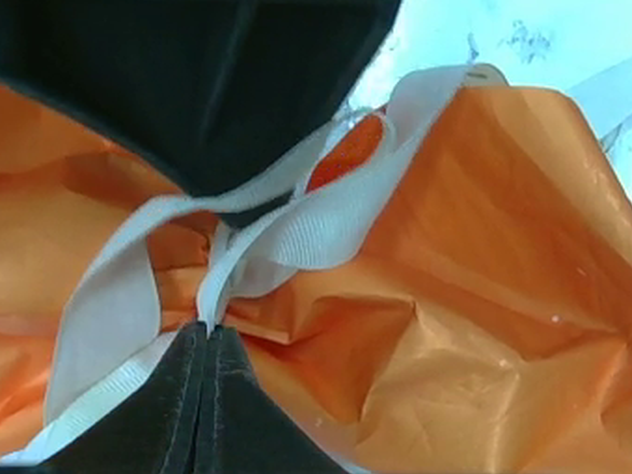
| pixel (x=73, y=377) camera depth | 15.6 centimetres |
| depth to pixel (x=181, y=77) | 12.5 centimetres |
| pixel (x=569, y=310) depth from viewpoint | 16.4 centimetres |
